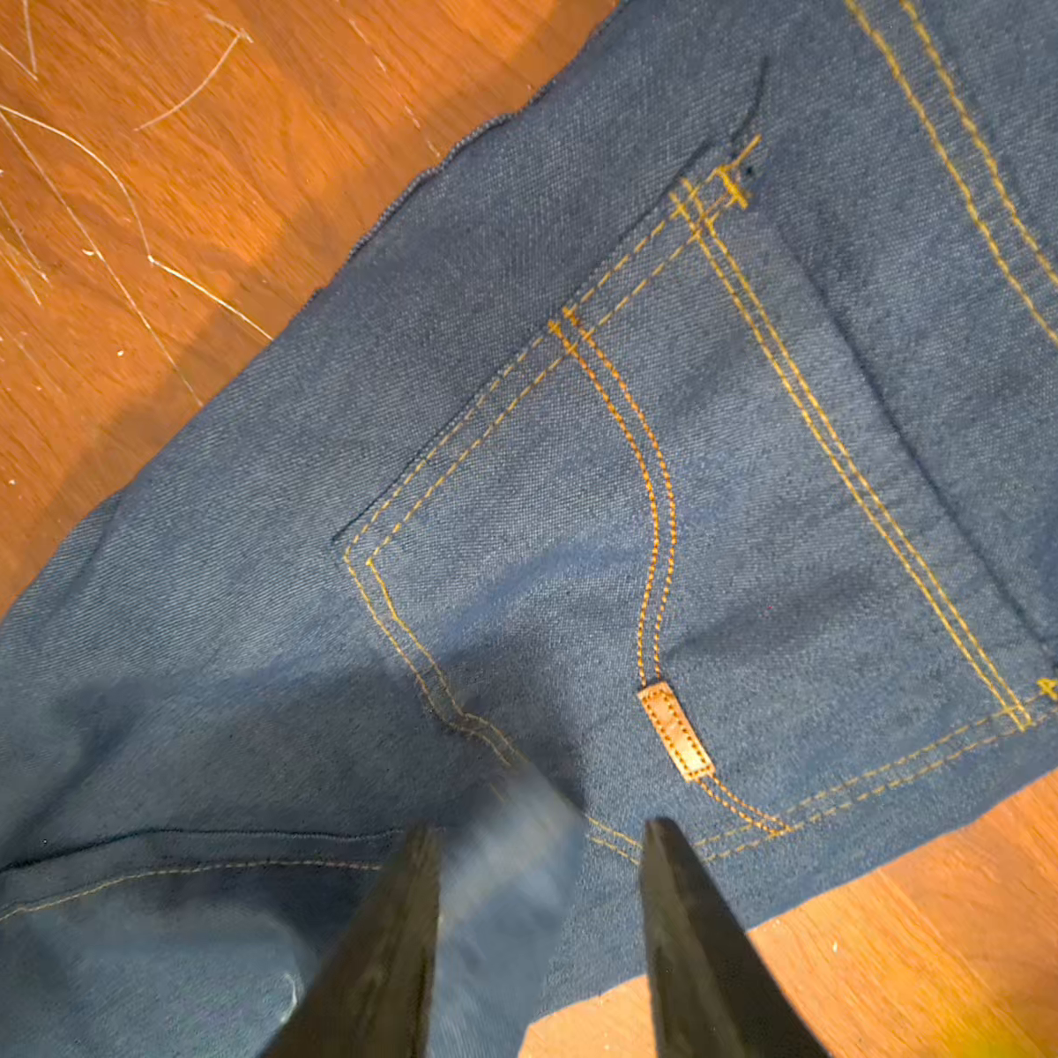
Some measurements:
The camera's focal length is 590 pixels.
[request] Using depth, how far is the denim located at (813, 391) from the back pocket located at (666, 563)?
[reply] Close to 55 mm.
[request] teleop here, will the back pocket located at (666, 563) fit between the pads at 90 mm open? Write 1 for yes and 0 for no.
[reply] 0
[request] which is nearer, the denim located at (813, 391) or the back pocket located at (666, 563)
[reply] The denim is closer.
